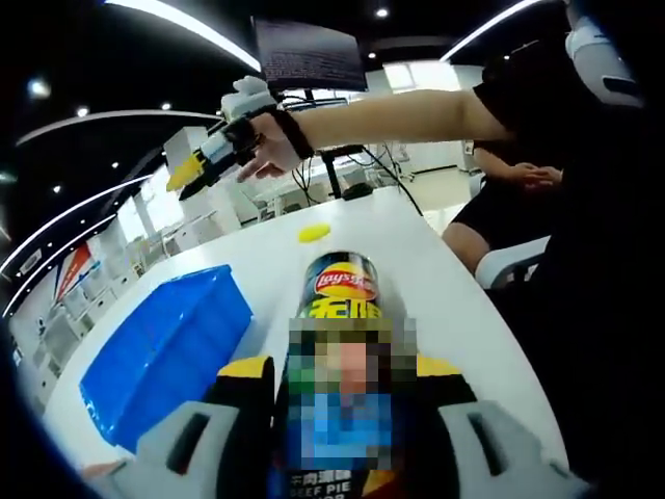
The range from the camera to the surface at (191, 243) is 2515 millimetres.
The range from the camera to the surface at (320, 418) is 63 millimetres.
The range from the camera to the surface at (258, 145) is 268 millimetres.
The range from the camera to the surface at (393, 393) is 72 millimetres.
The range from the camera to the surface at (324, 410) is 66 millimetres.
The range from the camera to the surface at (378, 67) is 3310 millimetres.
